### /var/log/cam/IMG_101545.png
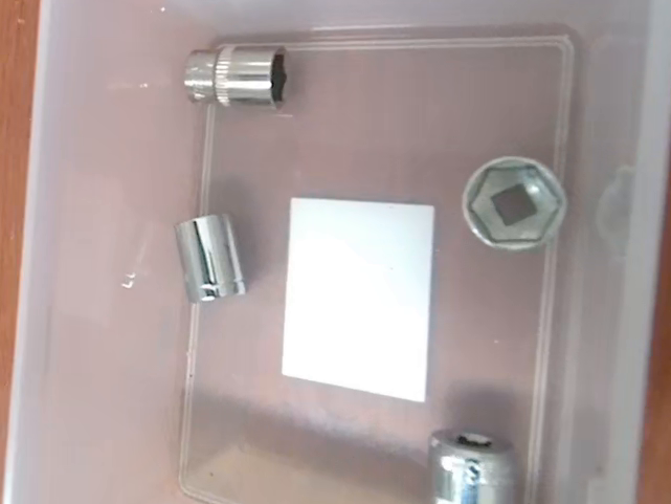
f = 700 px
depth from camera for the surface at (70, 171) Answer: About 14.9 centimetres
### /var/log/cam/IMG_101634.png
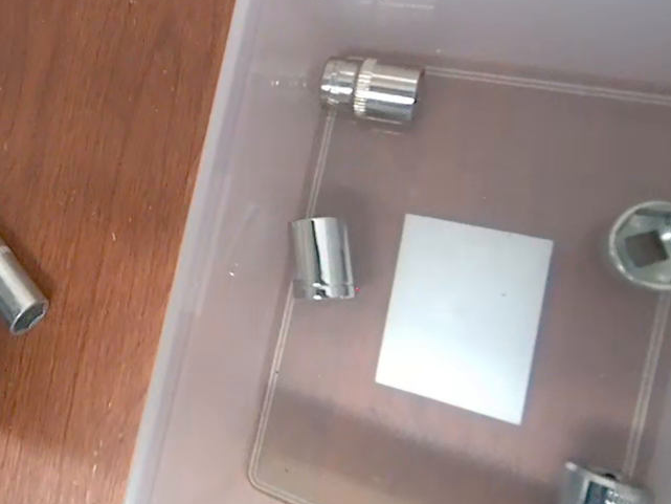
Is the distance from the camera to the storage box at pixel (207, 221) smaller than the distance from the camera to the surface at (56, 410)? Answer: Yes
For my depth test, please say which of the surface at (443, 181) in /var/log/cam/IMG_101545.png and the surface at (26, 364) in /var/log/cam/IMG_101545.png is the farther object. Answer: The surface at (443, 181) in /var/log/cam/IMG_101545.png
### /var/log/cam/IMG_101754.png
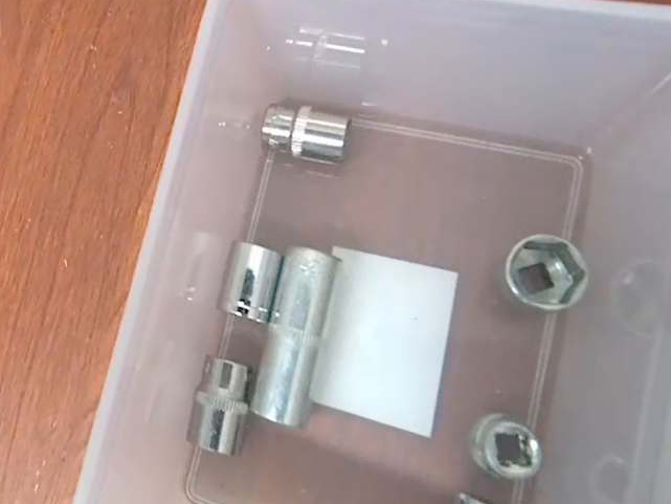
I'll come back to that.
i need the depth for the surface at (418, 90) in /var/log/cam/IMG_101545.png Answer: About 19.0 centimetres
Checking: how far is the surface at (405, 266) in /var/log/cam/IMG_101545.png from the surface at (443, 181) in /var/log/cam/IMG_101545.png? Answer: About 2.1 centimetres
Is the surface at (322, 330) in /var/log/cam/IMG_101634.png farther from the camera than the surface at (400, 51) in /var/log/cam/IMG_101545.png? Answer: Yes
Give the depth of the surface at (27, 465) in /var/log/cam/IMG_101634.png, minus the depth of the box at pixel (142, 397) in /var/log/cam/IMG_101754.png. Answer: 5.5 centimetres
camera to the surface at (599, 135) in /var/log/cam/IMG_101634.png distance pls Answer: About 21.2 centimetres
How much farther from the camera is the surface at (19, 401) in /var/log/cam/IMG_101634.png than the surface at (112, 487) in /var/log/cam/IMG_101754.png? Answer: 6.5 centimetres
